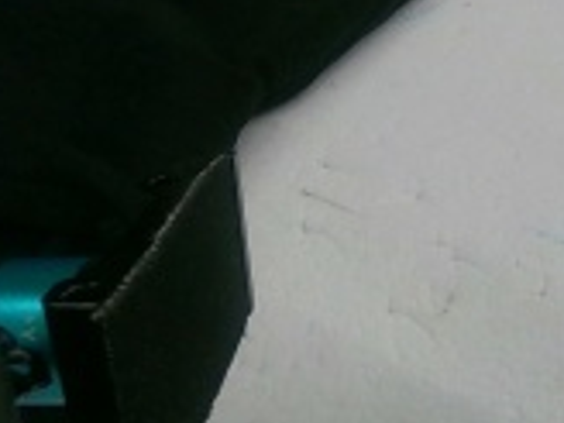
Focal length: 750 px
The point at (177, 12) — depth? Measure in mm. 223 millimeters from the camera.
The point at (15, 214) — depth? Measure in mm. 160 millimeters from the camera.
The point at (259, 280) — depth? Measure in mm. 159 millimeters from the camera.
The point at (342, 259) — depth? Measure in mm. 161 millimeters from the camera.
